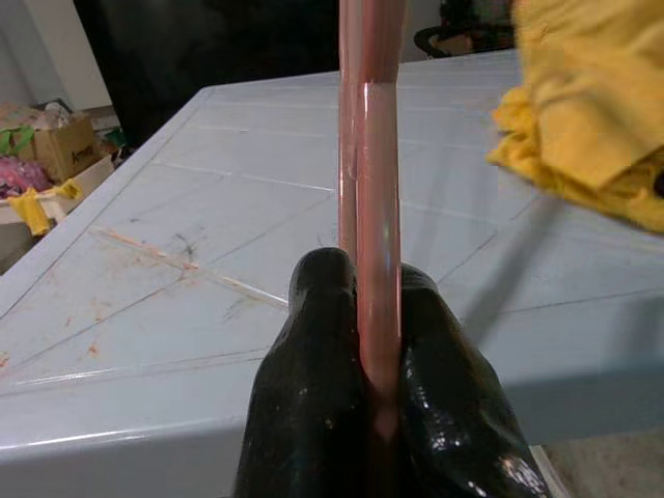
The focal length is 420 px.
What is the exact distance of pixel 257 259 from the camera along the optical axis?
0.241 metres

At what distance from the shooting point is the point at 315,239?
252 mm

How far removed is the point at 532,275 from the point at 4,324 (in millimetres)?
270

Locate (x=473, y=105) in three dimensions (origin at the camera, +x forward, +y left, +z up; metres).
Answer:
(0.465, -0.154, 0.161)

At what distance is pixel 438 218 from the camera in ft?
0.832

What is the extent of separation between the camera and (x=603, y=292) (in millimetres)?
181

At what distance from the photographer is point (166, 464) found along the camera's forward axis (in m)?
0.154

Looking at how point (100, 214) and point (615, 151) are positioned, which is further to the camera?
point (100, 214)

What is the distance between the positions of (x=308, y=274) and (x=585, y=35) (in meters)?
0.276

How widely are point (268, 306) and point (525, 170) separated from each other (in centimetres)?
19.3

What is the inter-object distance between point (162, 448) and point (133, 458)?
12mm

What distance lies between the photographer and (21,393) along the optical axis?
17.7 centimetres

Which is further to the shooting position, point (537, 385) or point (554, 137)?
point (554, 137)

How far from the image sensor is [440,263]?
21.5 centimetres

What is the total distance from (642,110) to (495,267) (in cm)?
11.9

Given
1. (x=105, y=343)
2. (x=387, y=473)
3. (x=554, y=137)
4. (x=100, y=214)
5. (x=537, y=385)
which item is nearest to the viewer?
(x=387, y=473)

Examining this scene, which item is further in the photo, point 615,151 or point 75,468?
point 615,151

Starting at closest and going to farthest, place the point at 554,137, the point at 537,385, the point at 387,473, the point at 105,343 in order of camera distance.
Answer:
the point at 387,473 < the point at 537,385 < the point at 105,343 < the point at 554,137

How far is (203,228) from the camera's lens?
28.6 centimetres

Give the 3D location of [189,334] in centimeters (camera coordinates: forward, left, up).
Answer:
(19.2, 6.7, -3.9)

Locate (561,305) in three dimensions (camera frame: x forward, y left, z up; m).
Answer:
(0.178, -0.096, -0.024)

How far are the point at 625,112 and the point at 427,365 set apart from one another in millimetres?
237

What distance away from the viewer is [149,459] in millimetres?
153
